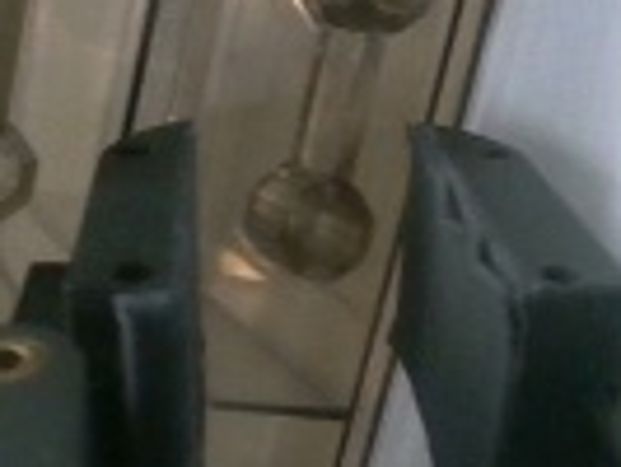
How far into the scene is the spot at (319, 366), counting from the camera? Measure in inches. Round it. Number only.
4
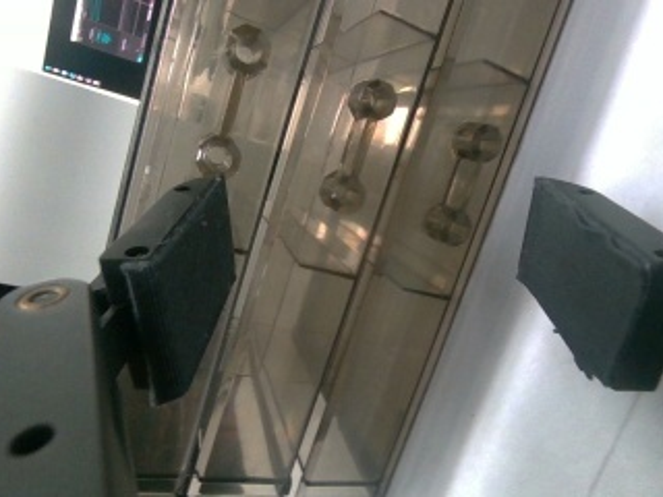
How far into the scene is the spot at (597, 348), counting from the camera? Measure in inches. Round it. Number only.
3
